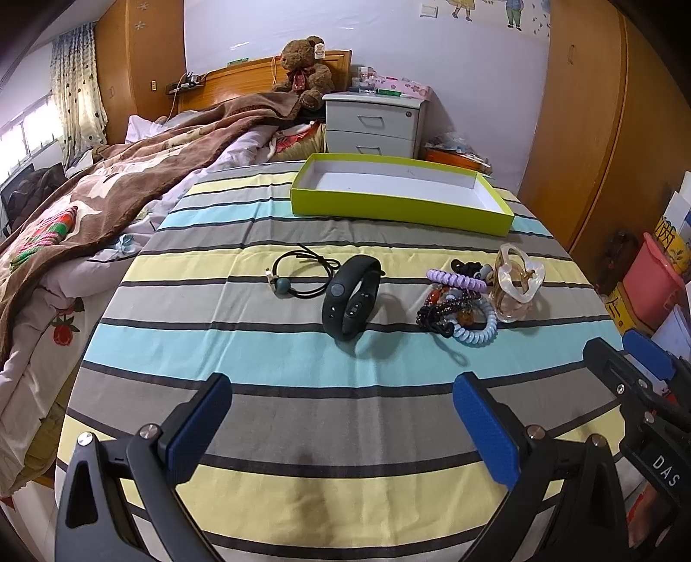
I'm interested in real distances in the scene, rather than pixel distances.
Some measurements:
d(the point at (407, 176), the point at (268, 490)) = 43.4 cm
the point at (359, 420)-to-point at (294, 319) depth gap = 5.2 cm
d(the point at (196, 197), the point at (294, 319)) = 30.1 cm
foreground pick, the point at (268, 490) vs the point at (196, 197) = The point at (268, 490)
the point at (407, 176) distance from lens = 38.9 cm
direct distance the point at (359, 420)–the point at (243, 316) = 11.9 cm
distance from camera to the point at (171, 289) = 22.0 cm
depth to the point at (243, 316) = 20.1 cm
